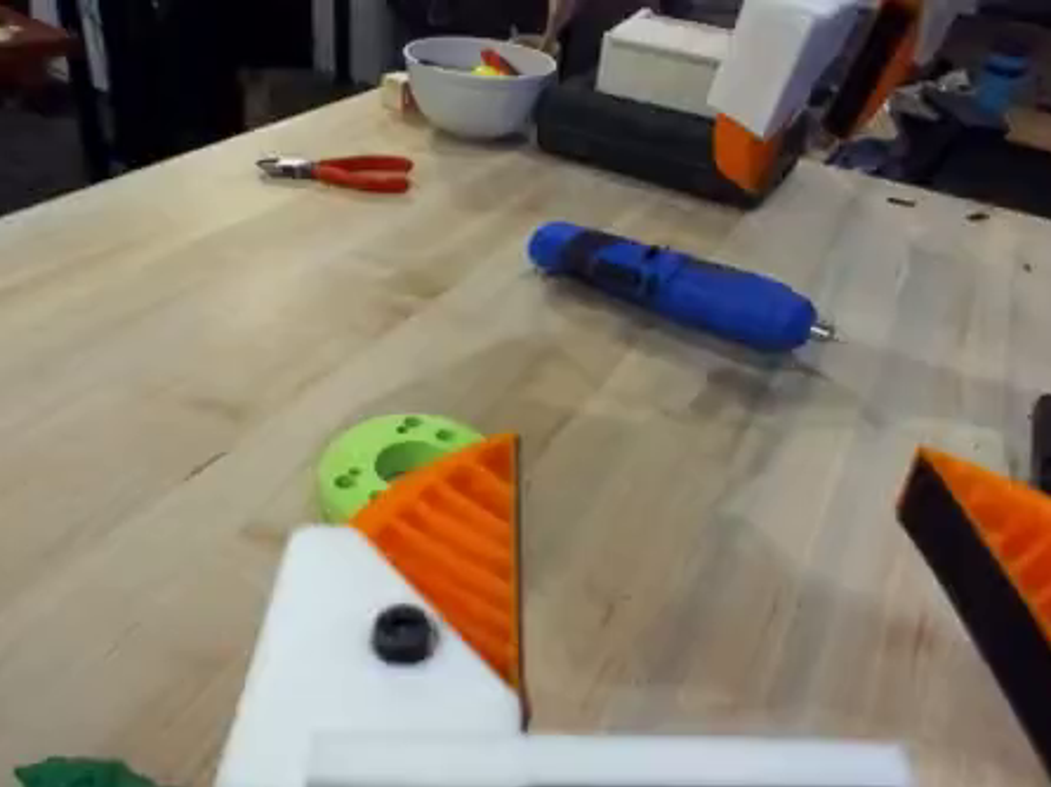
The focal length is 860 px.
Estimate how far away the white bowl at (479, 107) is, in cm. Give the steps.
True size ≈ 13.0 cm
Edges: (411, 87), (545, 87)
Size in the image = 545 − 411 = 134 px
Distance = focal length × true size / size in the image = 860 × 13.0 / 134 = 83.4 cm
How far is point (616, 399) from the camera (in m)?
0.513
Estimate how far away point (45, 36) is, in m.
1.417
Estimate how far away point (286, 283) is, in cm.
58.6
